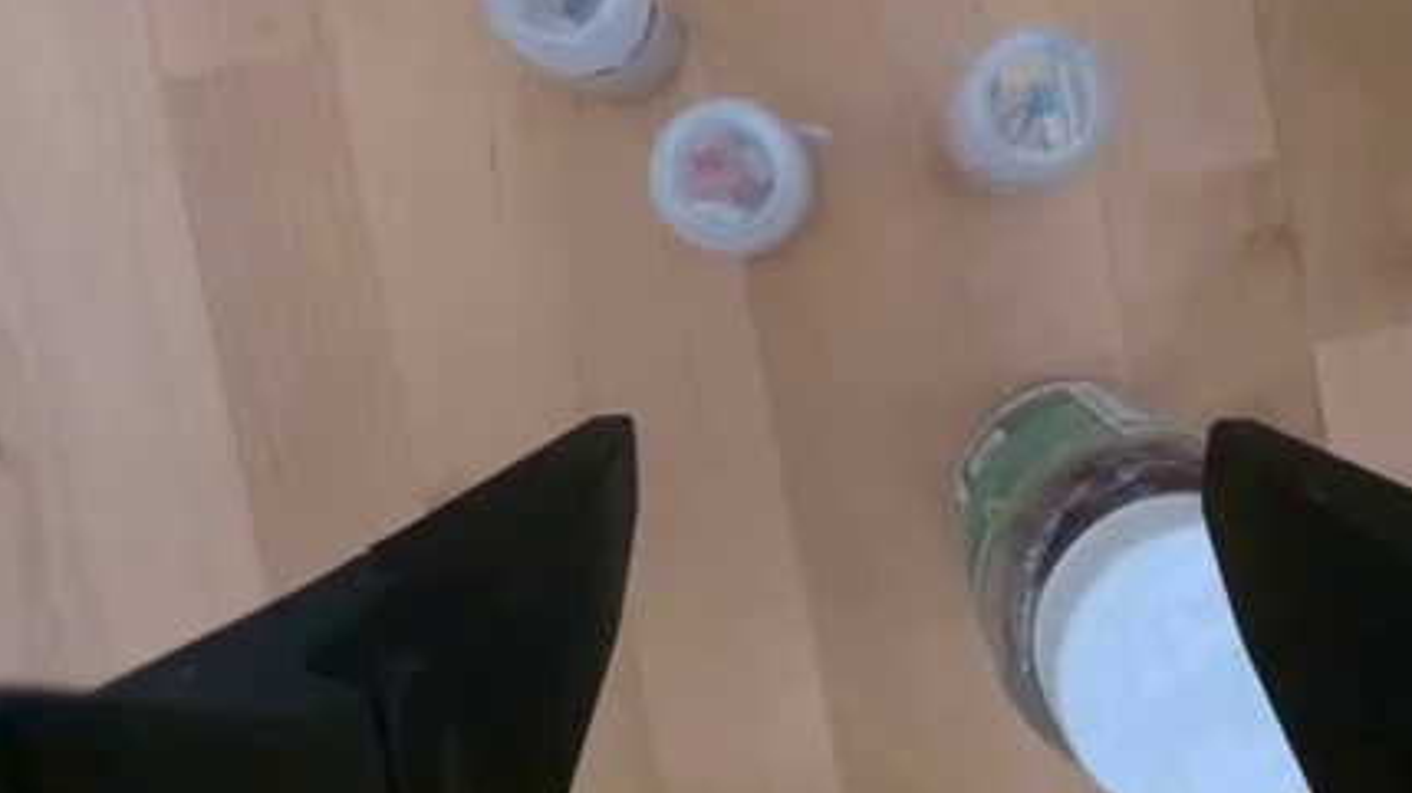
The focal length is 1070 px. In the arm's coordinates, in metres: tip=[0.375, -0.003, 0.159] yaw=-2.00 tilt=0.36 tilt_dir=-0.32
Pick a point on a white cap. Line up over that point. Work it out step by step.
White cap: pixel (1130, 620)
Going straight down, the gripper lands at: (903, 365)
Offset right in the picture ≈ 0.033 m
Offset up in the picture ≈ -0.032 m
Picture right, in the arm's axes = (cos(yaw), sin(yaw)) = (cos(-2.00), sin(-2.00)) = (-0.416, -0.909)
Picture up, in the arm's axes = (-sin(yaw), cos(yaw)) = (0.909, -0.416)
Move = offset right · picture right + offset up · picture up = 0.033 · (-0.416, -0.909) + (-0.032) · (0.909, -0.416) = (-0.043, -0.017) m
New position = tip + move = (0.375, -0.003) + (-0.043, -0.017) = (0.332, -0.020) m
Length of the move = √((-0.043)² + (-0.017)²) = 0.046 m
Already lined up (within 0.02 m)? 0.046 ≥ 0.02, so no
